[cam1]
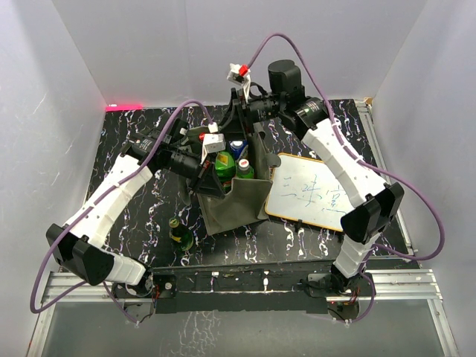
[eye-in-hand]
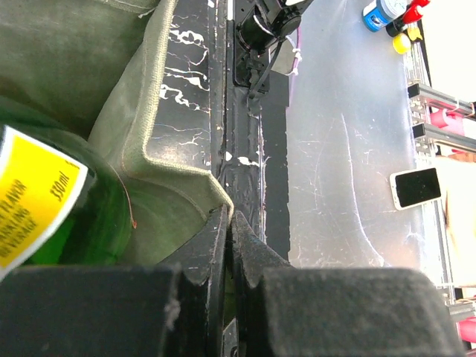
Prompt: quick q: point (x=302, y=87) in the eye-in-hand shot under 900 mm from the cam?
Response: yes

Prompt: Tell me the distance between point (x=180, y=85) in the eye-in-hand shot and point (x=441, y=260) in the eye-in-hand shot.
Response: about 698 mm

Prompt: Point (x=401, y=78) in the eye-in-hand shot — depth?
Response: about 732 mm

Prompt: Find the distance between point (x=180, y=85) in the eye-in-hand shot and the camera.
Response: about 451 mm

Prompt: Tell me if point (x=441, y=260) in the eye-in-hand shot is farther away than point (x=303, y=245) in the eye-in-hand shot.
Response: yes

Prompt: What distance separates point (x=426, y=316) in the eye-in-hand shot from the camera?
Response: about 31 mm

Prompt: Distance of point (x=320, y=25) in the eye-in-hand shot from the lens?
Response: about 628 mm

